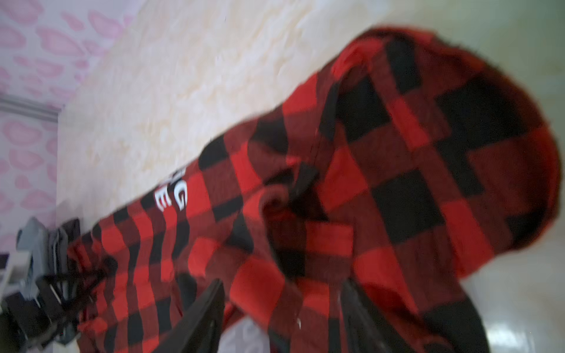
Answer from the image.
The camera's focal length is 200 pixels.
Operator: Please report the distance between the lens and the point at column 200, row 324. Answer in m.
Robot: ~0.068m
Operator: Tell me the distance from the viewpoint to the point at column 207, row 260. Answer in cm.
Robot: ~17.3cm
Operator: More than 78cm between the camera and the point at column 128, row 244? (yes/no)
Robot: no
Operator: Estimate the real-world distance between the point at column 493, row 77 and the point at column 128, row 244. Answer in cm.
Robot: ~44.7cm
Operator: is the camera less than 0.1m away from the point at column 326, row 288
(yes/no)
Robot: no
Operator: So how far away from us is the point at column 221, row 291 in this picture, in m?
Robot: ~0.090m
